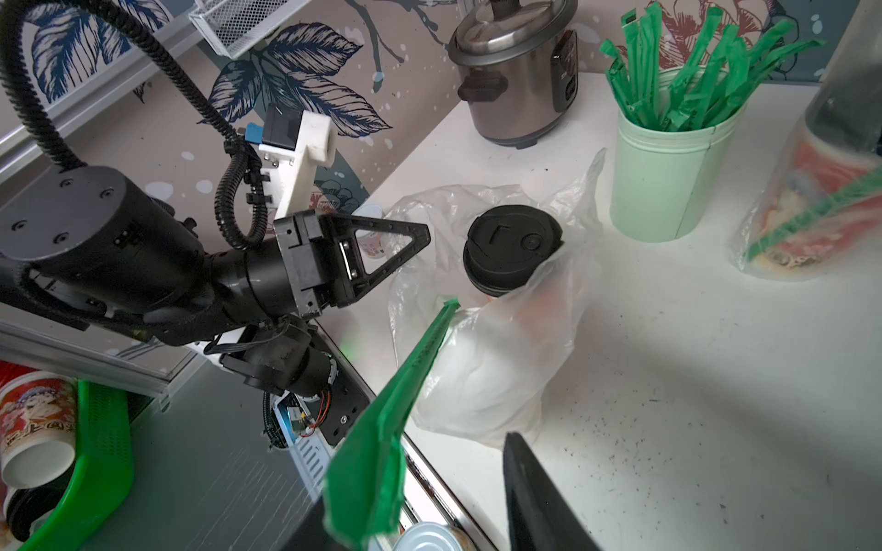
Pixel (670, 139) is 0.15 meters above the table.
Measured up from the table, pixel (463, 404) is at 0.22 meters.
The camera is 0.39 meters above the table.
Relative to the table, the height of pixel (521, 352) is 0.23 meters.
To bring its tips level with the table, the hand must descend 0.29 meters.
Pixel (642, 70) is 0.17 meters above the table.
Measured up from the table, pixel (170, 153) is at 0.26 meters.
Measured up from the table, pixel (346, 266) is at 0.24 meters.
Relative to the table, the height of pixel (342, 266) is 0.24 meters.
